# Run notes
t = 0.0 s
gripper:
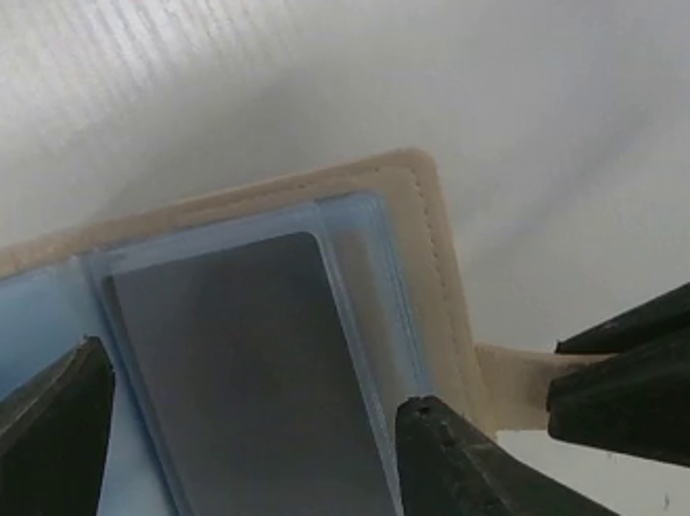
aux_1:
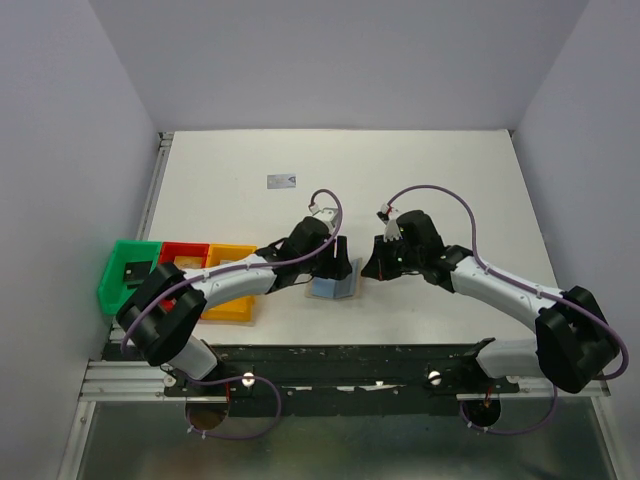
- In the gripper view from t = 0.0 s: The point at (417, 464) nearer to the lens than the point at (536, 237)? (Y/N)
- Y
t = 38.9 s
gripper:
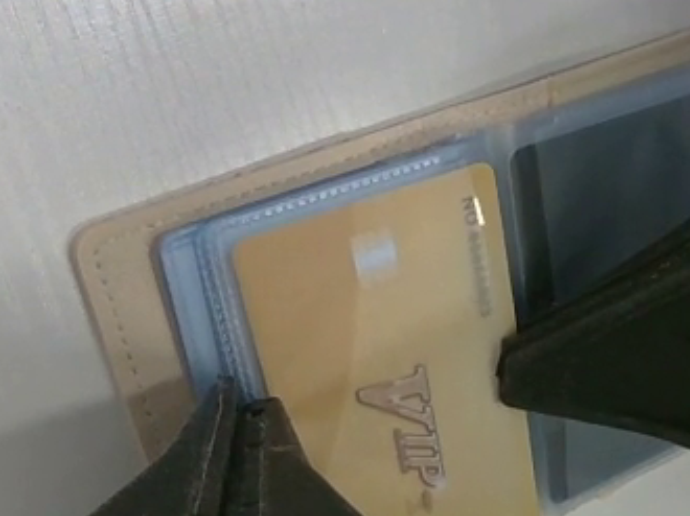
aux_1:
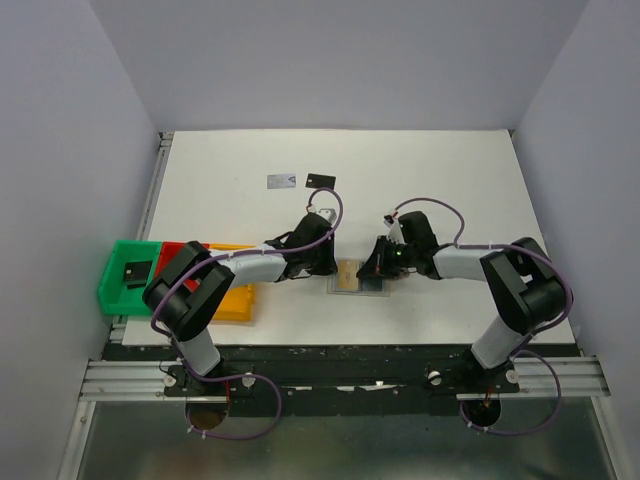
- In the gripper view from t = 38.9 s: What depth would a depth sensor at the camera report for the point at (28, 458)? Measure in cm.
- 13.8 cm
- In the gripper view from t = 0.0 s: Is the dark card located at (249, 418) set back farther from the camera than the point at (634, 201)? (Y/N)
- N
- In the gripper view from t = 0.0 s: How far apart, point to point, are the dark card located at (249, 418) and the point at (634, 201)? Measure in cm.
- 15.7 cm
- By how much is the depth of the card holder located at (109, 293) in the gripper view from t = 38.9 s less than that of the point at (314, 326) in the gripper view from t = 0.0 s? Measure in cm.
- 2.7 cm
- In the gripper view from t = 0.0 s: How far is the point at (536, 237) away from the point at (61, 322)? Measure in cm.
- 14.3 cm
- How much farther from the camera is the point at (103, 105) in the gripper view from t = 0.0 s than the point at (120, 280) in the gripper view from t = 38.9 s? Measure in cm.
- 4.8 cm
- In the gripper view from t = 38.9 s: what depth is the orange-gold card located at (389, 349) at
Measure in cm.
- 15.9 cm
